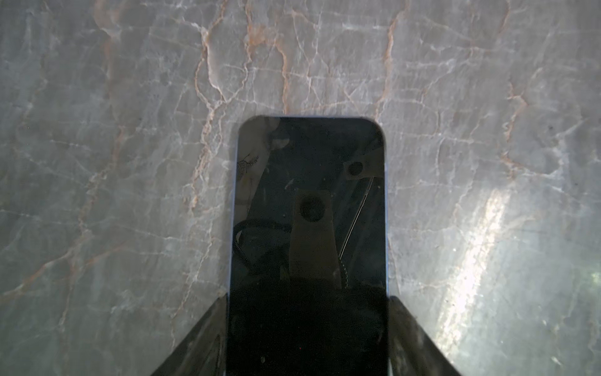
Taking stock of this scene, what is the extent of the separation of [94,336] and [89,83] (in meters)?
0.122

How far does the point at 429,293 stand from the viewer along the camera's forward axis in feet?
0.329

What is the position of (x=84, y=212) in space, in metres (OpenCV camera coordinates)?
(-0.115, 0.013, 0.108)

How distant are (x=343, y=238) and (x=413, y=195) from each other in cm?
4.0

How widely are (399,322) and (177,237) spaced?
0.348 ft

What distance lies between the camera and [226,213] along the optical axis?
10.5 cm

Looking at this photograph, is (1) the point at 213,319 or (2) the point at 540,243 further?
(2) the point at 540,243

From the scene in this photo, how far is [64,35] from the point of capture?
0.380ft

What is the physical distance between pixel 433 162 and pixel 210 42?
0.428 feet

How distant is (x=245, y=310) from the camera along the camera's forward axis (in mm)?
95

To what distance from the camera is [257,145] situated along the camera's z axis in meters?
0.102

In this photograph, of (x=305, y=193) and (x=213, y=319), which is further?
(x=305, y=193)

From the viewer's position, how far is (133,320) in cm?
10.3

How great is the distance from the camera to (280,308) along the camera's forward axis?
0.094 m

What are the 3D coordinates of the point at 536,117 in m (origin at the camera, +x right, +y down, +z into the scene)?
(0.115, -0.031, 0.105)

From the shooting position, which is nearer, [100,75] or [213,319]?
[213,319]

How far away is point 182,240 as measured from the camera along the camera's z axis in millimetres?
105
